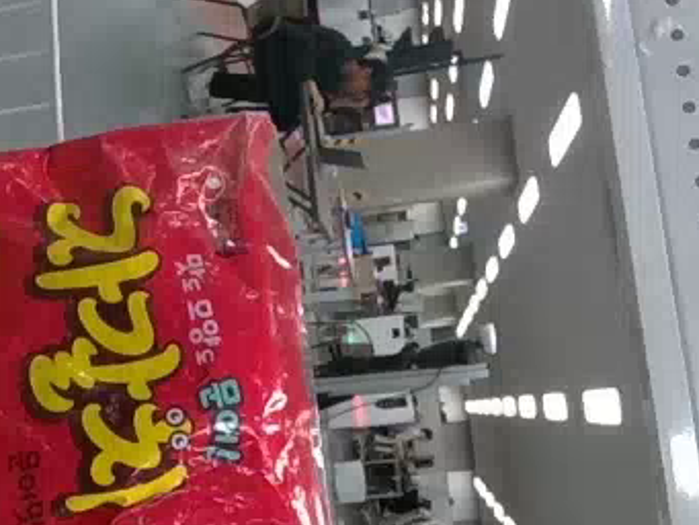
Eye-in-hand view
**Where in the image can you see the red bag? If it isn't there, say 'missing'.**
44,355

